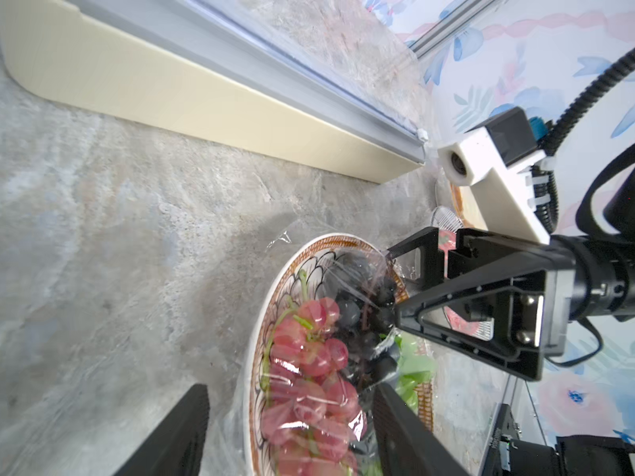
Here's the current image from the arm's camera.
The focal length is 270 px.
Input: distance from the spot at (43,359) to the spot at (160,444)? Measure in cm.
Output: approximately 8.3 cm
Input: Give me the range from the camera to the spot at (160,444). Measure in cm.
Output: approximately 6.2 cm
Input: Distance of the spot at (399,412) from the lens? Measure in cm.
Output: approximately 7.9 cm
